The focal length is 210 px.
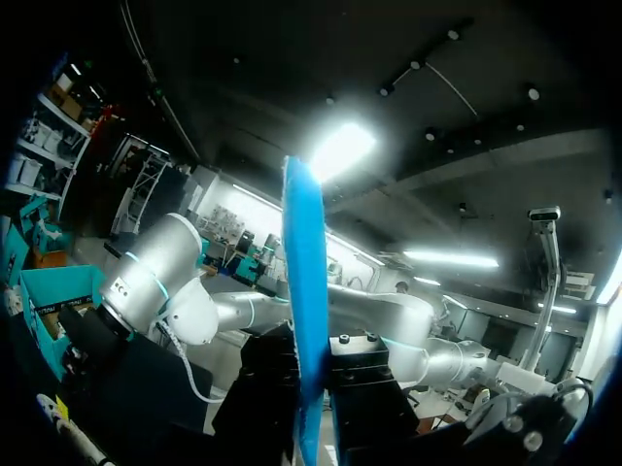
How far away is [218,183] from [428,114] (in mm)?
4750

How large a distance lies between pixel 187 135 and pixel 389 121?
14.211ft

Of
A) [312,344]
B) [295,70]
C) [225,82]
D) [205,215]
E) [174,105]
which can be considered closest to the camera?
[312,344]

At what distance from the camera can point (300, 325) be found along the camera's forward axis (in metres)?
0.07

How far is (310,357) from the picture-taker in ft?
0.22

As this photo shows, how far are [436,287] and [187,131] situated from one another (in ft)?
26.00

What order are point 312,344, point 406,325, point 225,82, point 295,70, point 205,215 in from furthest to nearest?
point 205,215
point 225,82
point 295,70
point 406,325
point 312,344

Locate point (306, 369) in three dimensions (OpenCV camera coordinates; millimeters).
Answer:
(-3, 51, 67)

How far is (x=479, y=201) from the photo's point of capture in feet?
7.83

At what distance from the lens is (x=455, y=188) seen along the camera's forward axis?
250.9 centimetres

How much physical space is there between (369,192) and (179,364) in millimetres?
3702

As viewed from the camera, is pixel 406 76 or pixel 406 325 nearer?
pixel 406 325

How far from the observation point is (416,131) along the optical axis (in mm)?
1928

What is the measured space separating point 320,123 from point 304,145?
645 millimetres

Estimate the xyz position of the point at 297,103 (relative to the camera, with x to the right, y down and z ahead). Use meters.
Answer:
(-0.229, -1.767, 2.307)

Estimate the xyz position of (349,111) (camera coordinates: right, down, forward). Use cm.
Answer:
(41.1, -151.4, 212.5)

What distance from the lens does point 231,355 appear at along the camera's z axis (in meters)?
1.48

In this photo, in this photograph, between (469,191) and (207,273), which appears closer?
(207,273)

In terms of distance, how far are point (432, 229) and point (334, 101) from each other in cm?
313.4

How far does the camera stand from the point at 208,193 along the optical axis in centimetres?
460.4

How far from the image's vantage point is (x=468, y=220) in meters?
2.99

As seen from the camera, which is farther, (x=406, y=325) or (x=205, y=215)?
(x=205, y=215)

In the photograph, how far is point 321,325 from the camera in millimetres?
69
